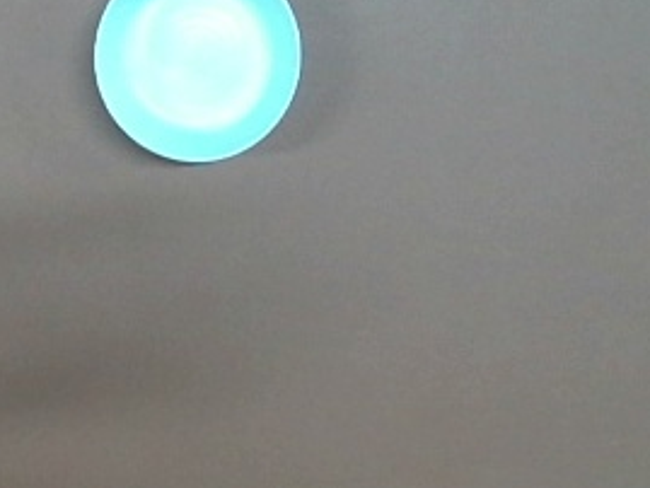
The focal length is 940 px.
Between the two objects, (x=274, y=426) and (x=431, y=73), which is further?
(x=274, y=426)

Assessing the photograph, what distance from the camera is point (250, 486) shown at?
654mm

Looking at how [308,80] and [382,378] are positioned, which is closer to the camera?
[308,80]

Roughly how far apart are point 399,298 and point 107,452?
22.8 centimetres

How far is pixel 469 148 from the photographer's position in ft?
2.031

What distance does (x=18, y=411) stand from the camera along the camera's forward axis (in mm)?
620

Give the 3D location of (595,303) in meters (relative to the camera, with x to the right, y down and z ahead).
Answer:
(0.176, 0.040, 0.653)

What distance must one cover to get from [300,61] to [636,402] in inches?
12.88

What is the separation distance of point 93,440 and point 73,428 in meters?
0.016

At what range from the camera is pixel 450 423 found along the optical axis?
0.661 m

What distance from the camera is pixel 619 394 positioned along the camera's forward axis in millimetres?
671

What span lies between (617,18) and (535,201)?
0.120 meters

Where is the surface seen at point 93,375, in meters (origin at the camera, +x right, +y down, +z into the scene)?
(-0.158, 0.090, 0.622)

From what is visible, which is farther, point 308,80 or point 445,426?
point 445,426

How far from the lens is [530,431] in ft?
2.196

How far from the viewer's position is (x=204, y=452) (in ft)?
2.112

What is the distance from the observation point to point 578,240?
0.642 meters

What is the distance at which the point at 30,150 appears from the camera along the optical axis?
58.4 centimetres

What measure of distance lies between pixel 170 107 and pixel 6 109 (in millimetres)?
105

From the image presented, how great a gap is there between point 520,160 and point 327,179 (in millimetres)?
123

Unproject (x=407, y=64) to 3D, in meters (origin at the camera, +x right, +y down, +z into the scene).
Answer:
(0.048, -0.111, 0.602)
